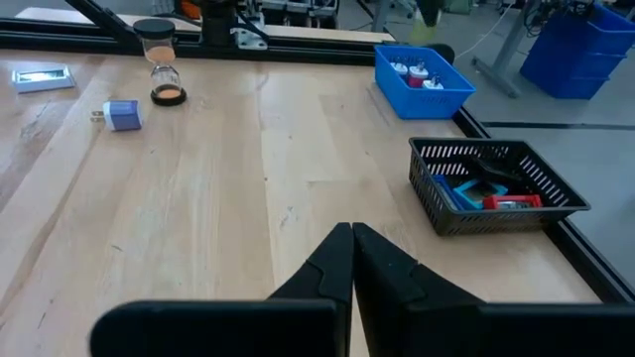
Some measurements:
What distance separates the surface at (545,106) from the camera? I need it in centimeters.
Approx. 249.6 centimeters
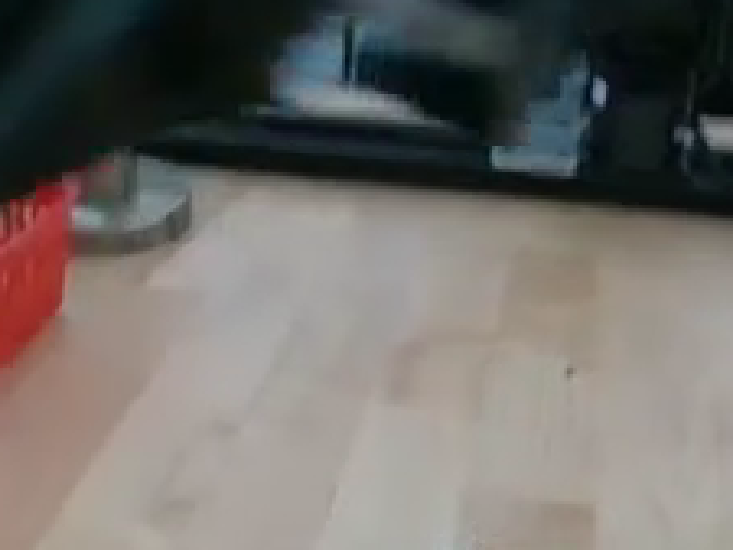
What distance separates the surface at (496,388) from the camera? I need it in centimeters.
Approx. 44.2 centimeters
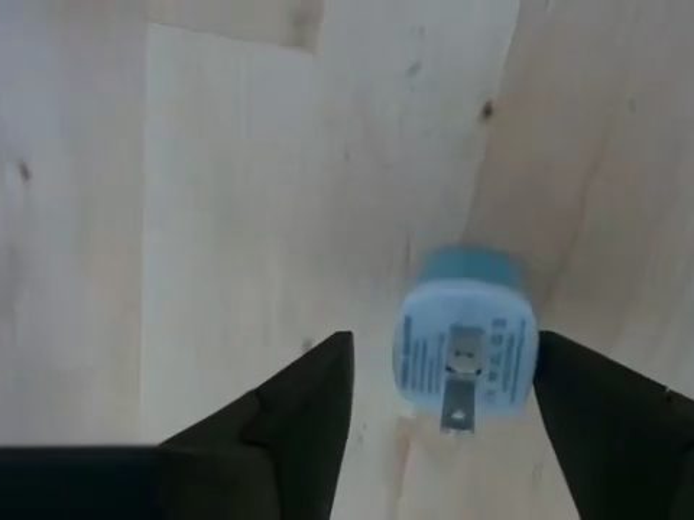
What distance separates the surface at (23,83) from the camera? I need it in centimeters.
Approx. 14.0 centimeters
